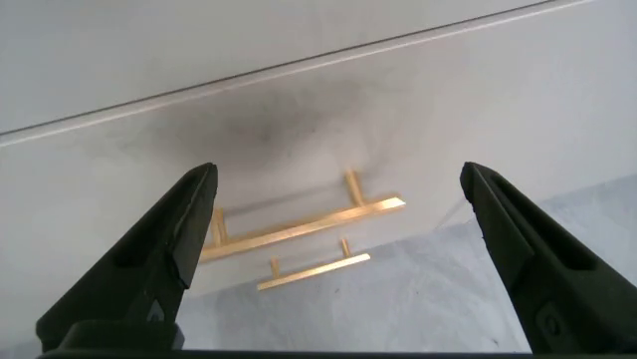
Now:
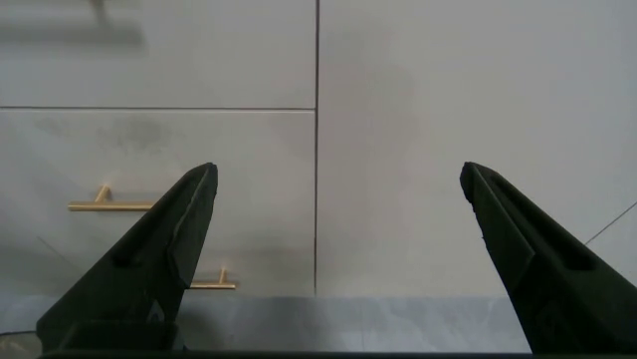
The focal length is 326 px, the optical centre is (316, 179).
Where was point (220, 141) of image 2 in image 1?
[430, 106]
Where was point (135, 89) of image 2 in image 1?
[343, 53]
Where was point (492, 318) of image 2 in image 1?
[602, 210]
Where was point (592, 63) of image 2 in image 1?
out of view
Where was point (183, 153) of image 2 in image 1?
[364, 139]
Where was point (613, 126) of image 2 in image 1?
out of view
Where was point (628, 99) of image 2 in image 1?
out of view
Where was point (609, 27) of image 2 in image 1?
out of view
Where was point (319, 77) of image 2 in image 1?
out of view
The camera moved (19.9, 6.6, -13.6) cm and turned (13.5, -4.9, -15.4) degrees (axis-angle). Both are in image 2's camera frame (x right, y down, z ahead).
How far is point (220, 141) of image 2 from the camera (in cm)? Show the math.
Same point in image 1: (430, 106)
Lens distortion: small
Without the rotation = (430, 106) rotated by (-13.5, 4.9, 15.4) degrees = (466, 219)
Shift in x = 466 - 220 = 246 px
Pixels from centre = 466 - 316 = 150 px
Depth = (focal length · move right - pixels from centre · move ahead) / shift = (326 · 19.9 - 150 · (-13.6)) / 246 = (6487.4 - (-2040)) / 246 = 8527.4 / 246 = 34.7 cm
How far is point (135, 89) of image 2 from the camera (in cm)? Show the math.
Same point in image 1: (343, 53)
Lens distortion: small
Without the rotation = (343, 53) rotated by (-13.5, 4.9, 15.4) degrees = (390, 148)
Shift in x = 390 - 135 = 255 px
Pixels from centre = 390 - 316 = 74 px
Depth = (focal length · move right - pixels from centre · move ahead) / shift = (326 · 19.9 - 74 · (-13.6)) / 255 = (6487.4 - (-1006.4)) / 255 = 7493.8 / 255 = 29.4 cm
